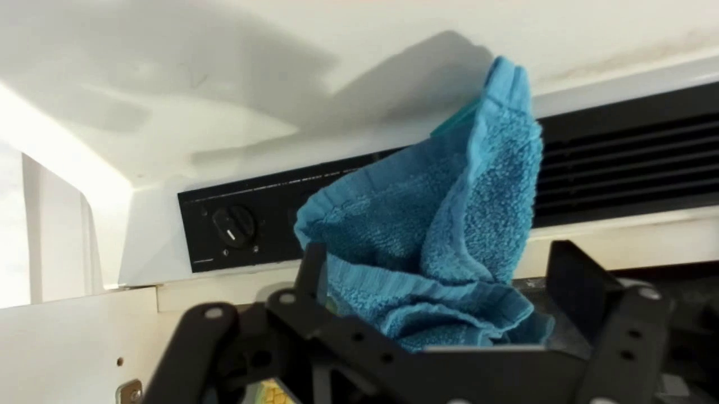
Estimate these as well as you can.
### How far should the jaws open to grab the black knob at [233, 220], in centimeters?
2.3cm

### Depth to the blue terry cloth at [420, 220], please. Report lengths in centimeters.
20.1cm

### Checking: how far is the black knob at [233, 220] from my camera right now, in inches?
9.3in

